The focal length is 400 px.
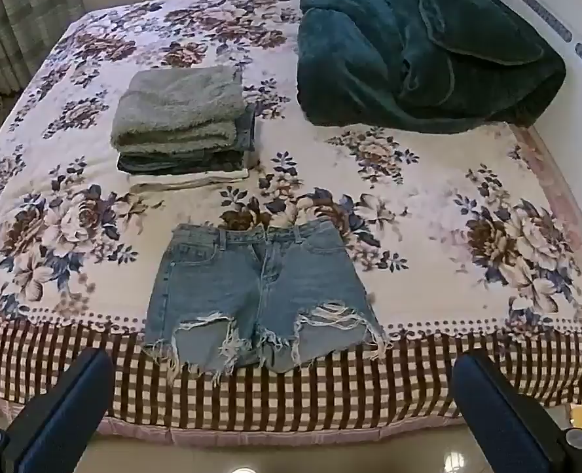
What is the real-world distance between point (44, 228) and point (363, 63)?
3.063 feet

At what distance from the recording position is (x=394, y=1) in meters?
1.100

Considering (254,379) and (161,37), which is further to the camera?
(161,37)

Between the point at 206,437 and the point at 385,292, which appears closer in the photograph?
the point at 206,437

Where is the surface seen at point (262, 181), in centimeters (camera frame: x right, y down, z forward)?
(-6.7, -13.1, 96.2)

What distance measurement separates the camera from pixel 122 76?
121.8cm

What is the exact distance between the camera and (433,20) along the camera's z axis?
0.958 m

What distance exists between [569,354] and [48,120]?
160.2 cm

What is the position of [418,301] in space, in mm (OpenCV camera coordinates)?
(261, 132, 792)

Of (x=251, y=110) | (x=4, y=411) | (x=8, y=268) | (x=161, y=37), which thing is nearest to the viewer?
(x=4, y=411)

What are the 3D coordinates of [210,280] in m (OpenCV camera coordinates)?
(-0.160, 0.088, 0.792)

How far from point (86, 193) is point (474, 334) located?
95.4 cm

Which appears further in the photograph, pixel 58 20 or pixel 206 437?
pixel 58 20

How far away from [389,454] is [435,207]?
27.75 inches

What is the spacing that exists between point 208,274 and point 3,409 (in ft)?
1.818

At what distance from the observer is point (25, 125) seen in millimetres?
1110

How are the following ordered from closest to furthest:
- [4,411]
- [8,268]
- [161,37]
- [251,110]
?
1. [4,411]
2. [8,268]
3. [251,110]
4. [161,37]

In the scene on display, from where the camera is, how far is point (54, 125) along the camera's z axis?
1.082m

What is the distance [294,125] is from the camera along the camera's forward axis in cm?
108.0

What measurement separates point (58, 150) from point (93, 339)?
2.026ft

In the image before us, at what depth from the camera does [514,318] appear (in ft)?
2.516

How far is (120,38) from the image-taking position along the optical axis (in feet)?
4.544

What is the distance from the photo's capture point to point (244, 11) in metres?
1.475
